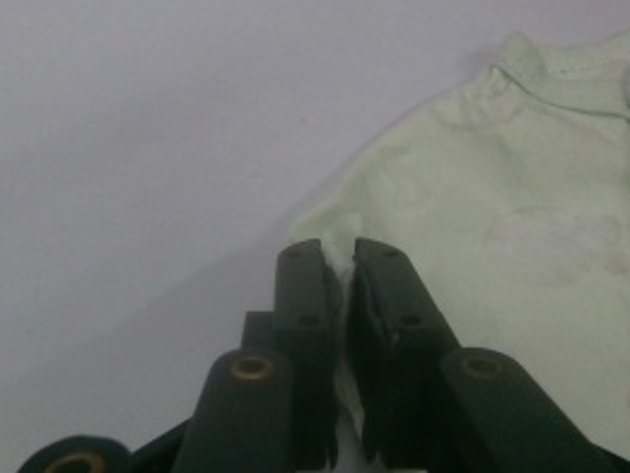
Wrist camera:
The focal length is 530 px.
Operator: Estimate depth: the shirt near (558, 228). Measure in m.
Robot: 0.110 meters
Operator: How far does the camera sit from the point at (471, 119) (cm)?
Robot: 12.7 centimeters
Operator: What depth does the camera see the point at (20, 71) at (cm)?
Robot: 13.3 centimeters
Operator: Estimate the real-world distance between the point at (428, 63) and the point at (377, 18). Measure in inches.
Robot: 0.9 inches
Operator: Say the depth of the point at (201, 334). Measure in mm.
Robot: 105 millimeters
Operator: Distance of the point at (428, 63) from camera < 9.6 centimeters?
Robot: Nope
